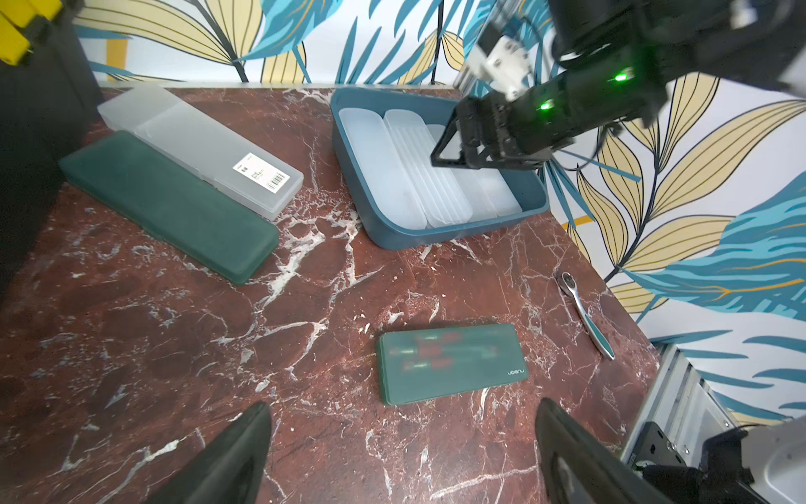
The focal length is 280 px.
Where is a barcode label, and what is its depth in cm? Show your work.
Location: (250, 166)
Opposite edges: (241, 160), (282, 185)
Size in the image = √((282 − 241)² + (185 − 160)²) = 48 px
True size ≈ 5.6 cm
Distance from the camera = focal length × true size ÷ size in the image = 280 × 5.6 ÷ 48 = 32.7 cm
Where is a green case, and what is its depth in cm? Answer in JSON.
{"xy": [132, 179], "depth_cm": 28.3}
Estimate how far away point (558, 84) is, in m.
0.26
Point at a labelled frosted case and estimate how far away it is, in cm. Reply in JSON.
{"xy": [208, 149], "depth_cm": 33.1}
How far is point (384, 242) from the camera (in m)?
0.38
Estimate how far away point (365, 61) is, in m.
0.57
